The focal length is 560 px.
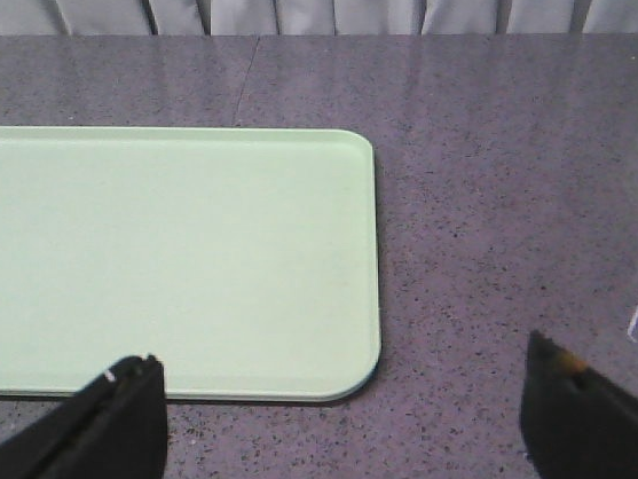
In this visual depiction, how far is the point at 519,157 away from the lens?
1.530 ft

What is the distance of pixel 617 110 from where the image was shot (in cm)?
52.0

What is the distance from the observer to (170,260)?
0.38 m

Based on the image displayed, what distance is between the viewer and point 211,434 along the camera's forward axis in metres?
0.29

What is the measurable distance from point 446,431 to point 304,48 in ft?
1.57

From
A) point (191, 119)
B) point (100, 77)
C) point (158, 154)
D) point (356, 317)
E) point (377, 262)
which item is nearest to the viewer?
point (356, 317)

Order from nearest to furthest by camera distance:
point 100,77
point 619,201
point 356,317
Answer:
point 356,317 → point 619,201 → point 100,77

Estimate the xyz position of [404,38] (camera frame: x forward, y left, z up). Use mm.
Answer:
(655, -100, 233)

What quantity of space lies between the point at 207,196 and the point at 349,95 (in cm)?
20.2

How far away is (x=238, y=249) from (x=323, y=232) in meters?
0.06

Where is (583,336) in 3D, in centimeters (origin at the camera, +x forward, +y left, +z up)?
(32.9, -15.4, -5.6)

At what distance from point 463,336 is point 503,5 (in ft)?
1.52

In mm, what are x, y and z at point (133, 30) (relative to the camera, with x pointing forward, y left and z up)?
(682, 221, 250)

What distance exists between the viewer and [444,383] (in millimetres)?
308

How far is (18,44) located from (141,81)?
19.5 centimetres

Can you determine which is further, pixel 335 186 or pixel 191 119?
pixel 191 119

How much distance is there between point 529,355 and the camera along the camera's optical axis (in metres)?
0.11

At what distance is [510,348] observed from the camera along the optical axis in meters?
0.32

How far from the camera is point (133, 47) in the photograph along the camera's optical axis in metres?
0.66

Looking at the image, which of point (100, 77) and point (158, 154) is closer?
point (158, 154)

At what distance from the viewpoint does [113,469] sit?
94mm

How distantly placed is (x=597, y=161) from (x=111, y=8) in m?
0.55
